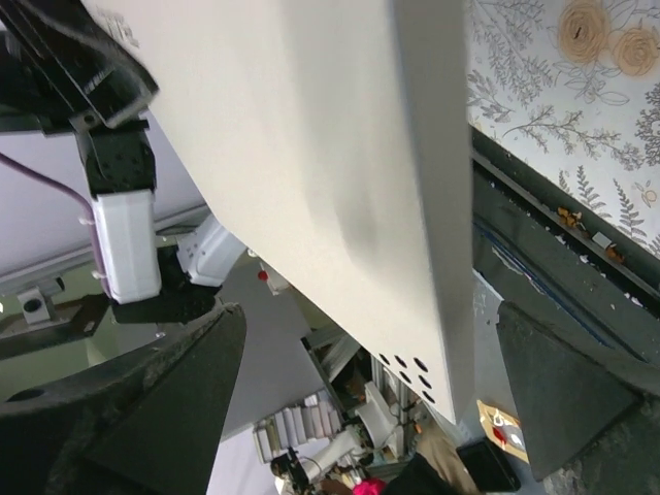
In terms of distance to the camera, between point (262, 241) and point (418, 302) the larger belongs to point (262, 241).
Judging by eye, point (58, 334) is 79.7cm from the camera.
Point (274, 254) sits 25.7cm from the camera.
